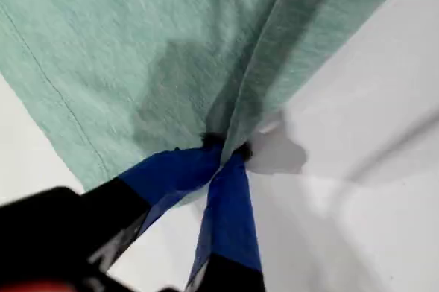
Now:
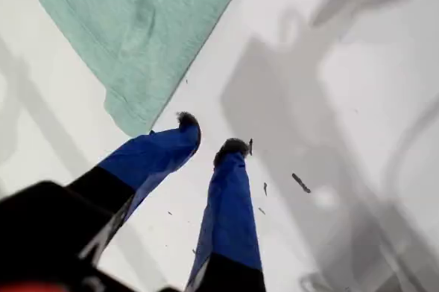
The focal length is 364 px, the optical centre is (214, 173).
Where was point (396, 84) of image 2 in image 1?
[416, 264]
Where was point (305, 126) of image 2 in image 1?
[285, 261]
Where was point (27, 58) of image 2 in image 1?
out of view
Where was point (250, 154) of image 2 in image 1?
hidden
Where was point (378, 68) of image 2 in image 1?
[399, 241]
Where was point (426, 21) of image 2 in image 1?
out of view
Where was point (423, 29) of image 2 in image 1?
out of view
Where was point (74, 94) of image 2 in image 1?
out of view
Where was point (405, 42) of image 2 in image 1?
out of view
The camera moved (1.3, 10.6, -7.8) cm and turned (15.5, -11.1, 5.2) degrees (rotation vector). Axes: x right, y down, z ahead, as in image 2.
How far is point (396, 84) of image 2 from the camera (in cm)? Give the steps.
Same point in image 1: (416, 264)
Lens distortion: small
With the camera's turn undone = (416, 264) rotated by (-15.5, 11.1, -5.2) degrees = (570, 375)
Disparity in y = 375 - 84 = 291 px
Pixels from centre = 375 - 173 = 202 px
Depth = (focal length * move down - pixels from centre * move ahead) / disparity = (364 * 10.6 - 202 * (-7.8)) / 291 = (3858.4 - (-1575.6)) / 291 = 5434 / 291 = 18.7 cm
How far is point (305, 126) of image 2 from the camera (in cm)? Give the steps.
Same point in image 1: (285, 261)
Lens distortion: small
With the camera's turn undone = (285, 261) rotated by (-15.5, 11.1, -5.2) degrees = (390, 374)
Disparity in y = 374 - 126 = 248 px
Pixels from centre = 374 - 173 = 201 px
Depth = (focal length * move down - pixels from centre * move ahead) / disparity = (364 * 10.6 - 201 * (-7.8)) / 248 = (3858.4 - (-1567.8)) / 248 = 5426.2 / 248 = 21.9 cm
